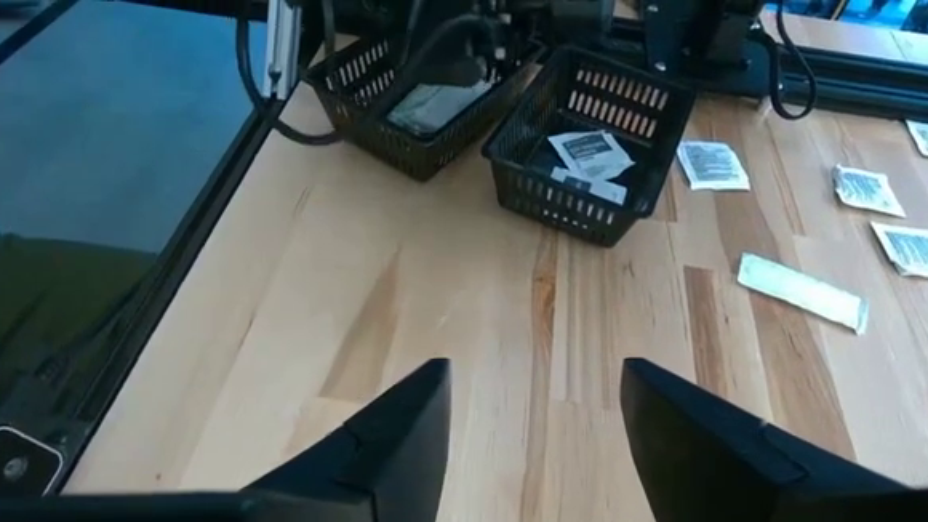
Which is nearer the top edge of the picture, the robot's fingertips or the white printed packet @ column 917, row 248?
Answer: The white printed packet @ column 917, row 248
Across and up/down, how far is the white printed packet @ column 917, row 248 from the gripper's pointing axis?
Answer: 31.0 cm right; 5.3 cm down
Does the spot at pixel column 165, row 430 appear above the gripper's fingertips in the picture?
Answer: No
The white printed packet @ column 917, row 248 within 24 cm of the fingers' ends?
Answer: No
